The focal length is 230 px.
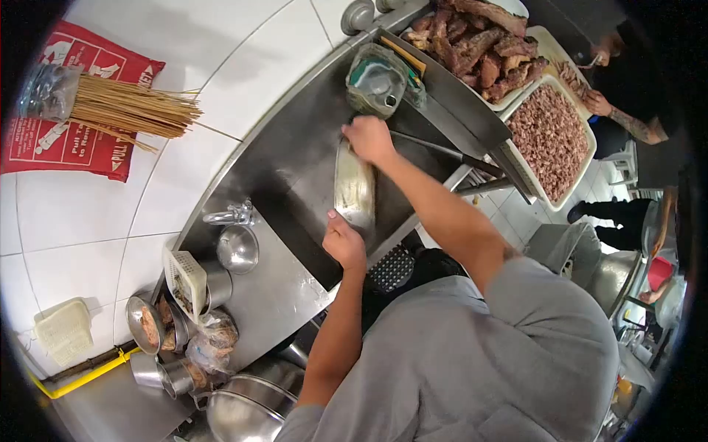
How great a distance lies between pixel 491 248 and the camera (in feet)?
0.91

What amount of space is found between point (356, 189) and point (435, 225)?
0.16 m

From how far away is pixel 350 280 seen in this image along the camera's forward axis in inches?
16.61

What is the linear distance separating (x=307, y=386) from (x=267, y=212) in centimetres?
54.1

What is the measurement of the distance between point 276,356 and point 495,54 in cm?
115.8

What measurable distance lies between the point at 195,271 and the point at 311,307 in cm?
32.8

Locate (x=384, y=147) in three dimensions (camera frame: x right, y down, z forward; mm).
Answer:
(72, -139, 400)

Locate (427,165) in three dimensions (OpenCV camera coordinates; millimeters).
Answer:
(272, -188, 705)

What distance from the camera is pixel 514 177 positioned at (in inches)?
18.29

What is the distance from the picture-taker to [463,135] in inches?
19.14

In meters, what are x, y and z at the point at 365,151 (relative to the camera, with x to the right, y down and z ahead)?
(0.038, -0.133, 0.410)

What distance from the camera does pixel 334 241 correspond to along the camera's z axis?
43.5cm

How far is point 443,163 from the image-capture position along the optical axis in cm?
69.1

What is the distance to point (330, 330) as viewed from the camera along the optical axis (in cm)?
37.8

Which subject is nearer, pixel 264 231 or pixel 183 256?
pixel 183 256

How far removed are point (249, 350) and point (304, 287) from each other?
13.56 inches

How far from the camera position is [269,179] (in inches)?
26.46

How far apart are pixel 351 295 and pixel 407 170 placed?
25.0cm

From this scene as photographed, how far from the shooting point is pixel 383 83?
451 mm
